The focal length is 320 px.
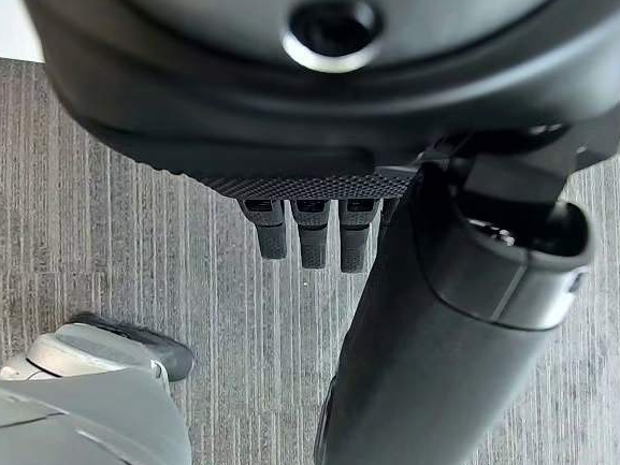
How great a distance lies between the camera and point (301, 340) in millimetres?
594

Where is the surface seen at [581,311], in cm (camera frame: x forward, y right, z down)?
(78.1, 70.5, 20.6)

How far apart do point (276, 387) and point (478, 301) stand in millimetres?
594

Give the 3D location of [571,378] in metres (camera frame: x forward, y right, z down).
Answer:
(0.754, 0.660, 0.370)

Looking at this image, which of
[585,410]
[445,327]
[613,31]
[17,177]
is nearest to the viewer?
[613,31]

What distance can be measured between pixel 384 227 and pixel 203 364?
1.742ft

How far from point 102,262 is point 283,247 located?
0.480 m

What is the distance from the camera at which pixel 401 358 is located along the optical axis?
0.069 metres

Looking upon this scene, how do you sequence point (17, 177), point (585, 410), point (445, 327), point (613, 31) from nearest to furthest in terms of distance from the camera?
point (613, 31) < point (445, 327) < point (17, 177) < point (585, 410)

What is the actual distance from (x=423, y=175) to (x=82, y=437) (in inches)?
9.78

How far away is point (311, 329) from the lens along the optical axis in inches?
23.54

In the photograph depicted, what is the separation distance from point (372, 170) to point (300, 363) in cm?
58.5

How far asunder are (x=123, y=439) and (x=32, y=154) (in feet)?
1.711

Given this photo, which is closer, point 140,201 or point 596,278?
point 140,201

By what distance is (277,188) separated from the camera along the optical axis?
0.322 feet

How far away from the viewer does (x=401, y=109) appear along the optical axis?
1.91 inches

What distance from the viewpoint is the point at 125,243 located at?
1.813ft

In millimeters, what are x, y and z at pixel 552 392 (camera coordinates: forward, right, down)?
(734, 596, 393)

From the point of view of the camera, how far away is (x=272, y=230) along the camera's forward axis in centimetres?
16.6

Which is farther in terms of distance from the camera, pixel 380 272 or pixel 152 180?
pixel 152 180

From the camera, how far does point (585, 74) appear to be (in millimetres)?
43

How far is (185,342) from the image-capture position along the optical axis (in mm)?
556

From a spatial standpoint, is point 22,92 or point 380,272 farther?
point 22,92
